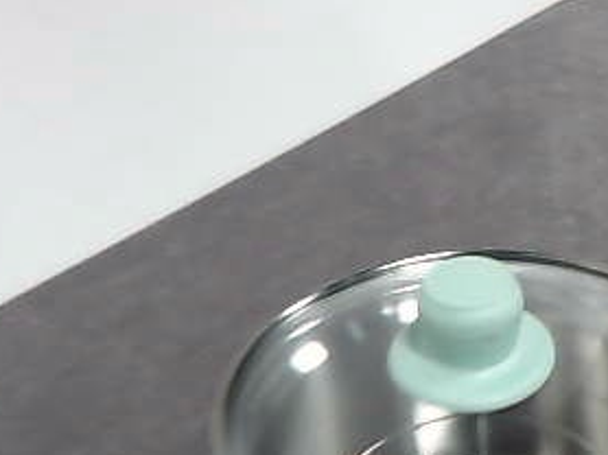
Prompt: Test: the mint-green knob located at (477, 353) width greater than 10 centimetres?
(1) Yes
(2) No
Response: (2) No

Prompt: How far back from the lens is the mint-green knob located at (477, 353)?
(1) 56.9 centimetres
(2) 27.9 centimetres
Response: (2) 27.9 centimetres

